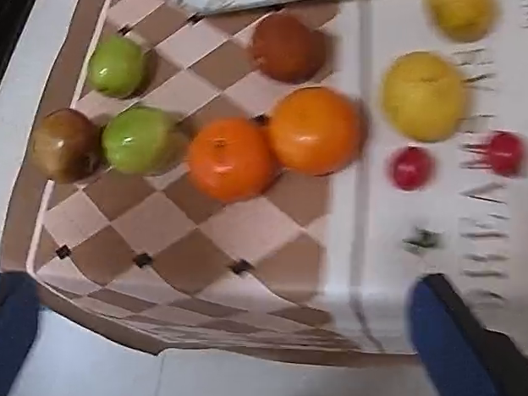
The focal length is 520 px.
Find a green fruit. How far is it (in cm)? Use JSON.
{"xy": [115, 63], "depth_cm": 47.2}
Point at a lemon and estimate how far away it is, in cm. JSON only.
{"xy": [426, 98], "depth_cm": 33.5}
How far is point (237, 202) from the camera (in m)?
0.397
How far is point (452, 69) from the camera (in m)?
0.340
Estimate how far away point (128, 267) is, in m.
0.407
